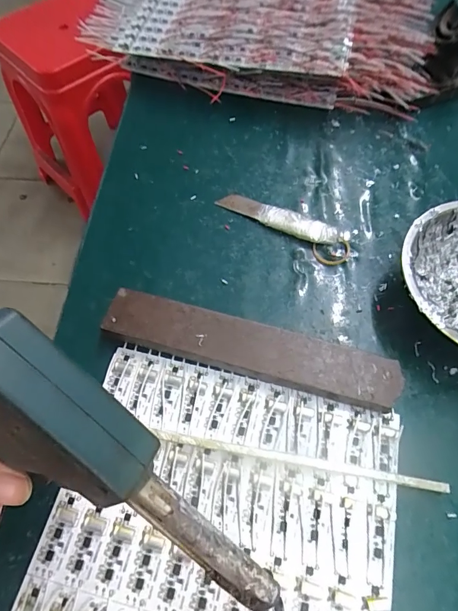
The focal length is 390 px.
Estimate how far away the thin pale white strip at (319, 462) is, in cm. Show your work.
Edge pixels: (157, 435), (449, 488)
Actual size ≈ 18.1 cm
Size in pixels = √((449 − 157)² + (488 − 435)²) = 297 px
Distance from the camera = focal length × actual size ÷ size in pixels = 390 × 18.1 ÷ 297 = 23.8 cm
